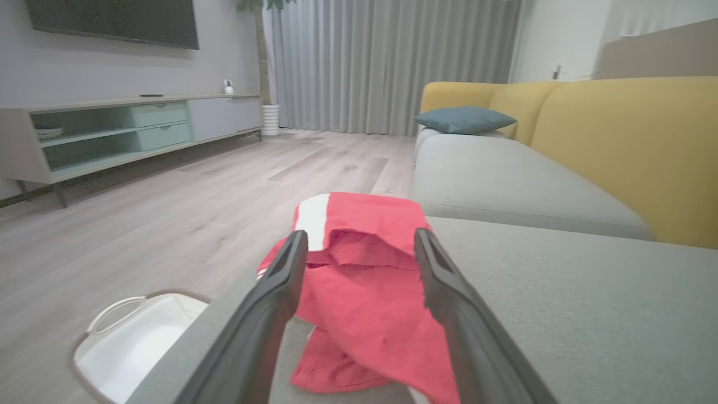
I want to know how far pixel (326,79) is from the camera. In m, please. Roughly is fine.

3.6

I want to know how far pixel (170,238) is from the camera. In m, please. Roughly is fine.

1.1

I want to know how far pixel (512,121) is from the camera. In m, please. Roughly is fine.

1.7

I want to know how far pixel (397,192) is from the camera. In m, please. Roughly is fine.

1.7

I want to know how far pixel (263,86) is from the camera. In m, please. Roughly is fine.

3.2

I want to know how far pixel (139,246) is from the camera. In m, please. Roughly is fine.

1.1

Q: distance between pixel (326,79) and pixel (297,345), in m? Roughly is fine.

3.9

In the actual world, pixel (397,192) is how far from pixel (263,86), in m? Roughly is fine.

2.4

